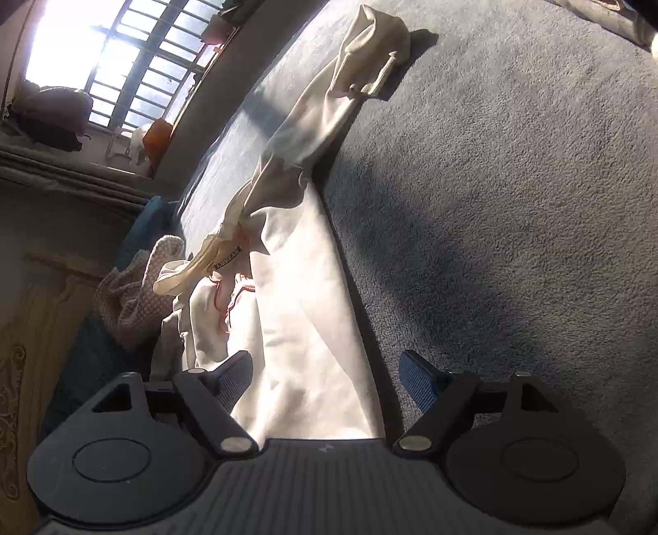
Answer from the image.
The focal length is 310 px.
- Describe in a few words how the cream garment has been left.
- Unfolded, with a sleeve stretched out
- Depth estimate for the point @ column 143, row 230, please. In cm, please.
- 94.6 cm
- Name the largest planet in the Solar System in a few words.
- Jupiter
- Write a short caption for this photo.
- Gripper reaching towards a cream garment
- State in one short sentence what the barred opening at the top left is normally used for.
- It lets daylight and air into the room.
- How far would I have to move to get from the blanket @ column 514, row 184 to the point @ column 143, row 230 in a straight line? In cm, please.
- 110.8 cm
